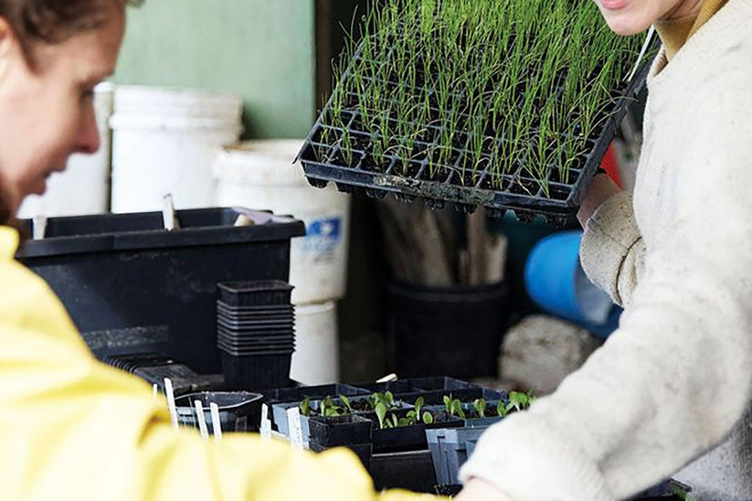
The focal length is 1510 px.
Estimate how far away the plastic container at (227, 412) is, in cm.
226.8
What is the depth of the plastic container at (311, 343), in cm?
468.4
